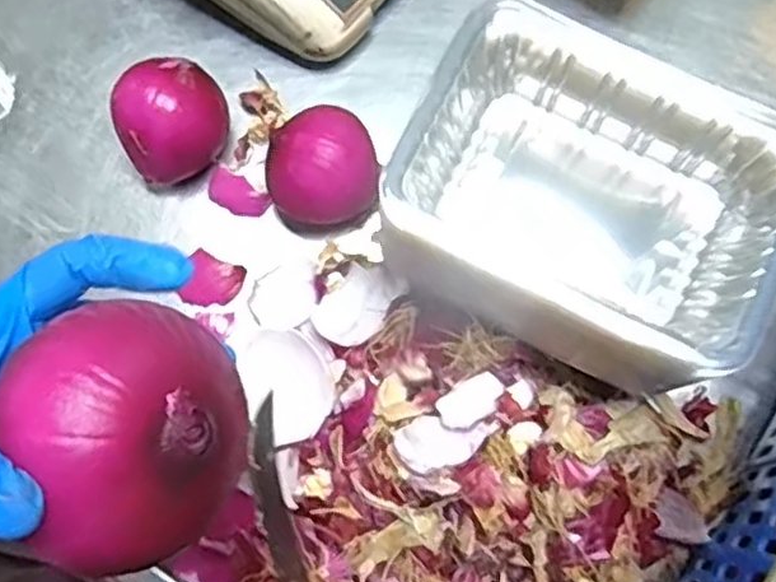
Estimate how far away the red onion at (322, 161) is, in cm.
49.0
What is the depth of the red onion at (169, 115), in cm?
49.4
